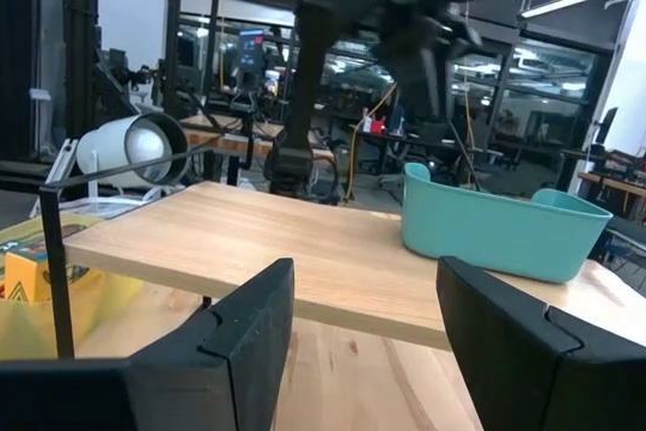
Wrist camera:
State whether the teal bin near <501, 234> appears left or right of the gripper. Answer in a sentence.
From the hand's current position, the teal bin near <501, 234> is to the right.
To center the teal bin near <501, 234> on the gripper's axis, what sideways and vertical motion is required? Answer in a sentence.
The sideways and vertical offset from the gripper's axis to the teal bin near <501, 234> is 11.4 cm to the right and 6.1 cm down.
